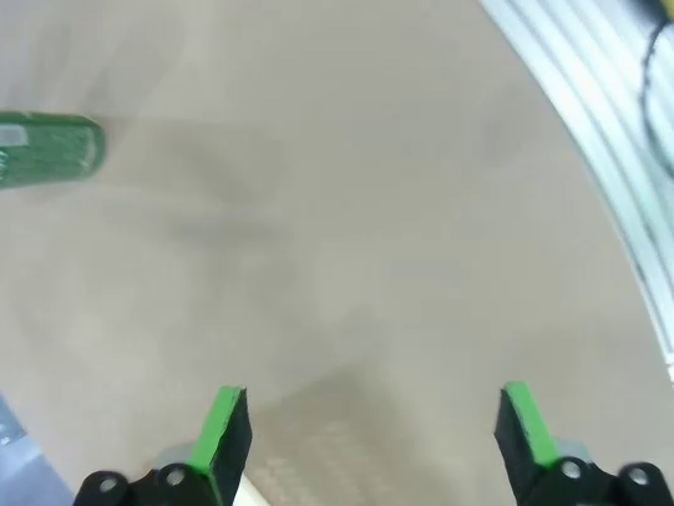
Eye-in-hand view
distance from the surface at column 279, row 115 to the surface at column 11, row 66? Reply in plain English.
Somewhere around 27.9 centimetres.
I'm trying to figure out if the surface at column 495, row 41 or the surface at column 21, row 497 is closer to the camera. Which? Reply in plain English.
The surface at column 495, row 41 is closer.
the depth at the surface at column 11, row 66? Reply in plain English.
Its depth is about 32.0 centimetres.
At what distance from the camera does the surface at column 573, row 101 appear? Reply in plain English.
The camera is 38.7 centimetres from the surface at column 573, row 101.
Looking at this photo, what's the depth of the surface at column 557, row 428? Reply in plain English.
Around 30.9 centimetres.
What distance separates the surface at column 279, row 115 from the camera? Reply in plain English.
Close to 29.6 centimetres.
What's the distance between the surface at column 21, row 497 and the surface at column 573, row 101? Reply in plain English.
I get 254.8 centimetres.
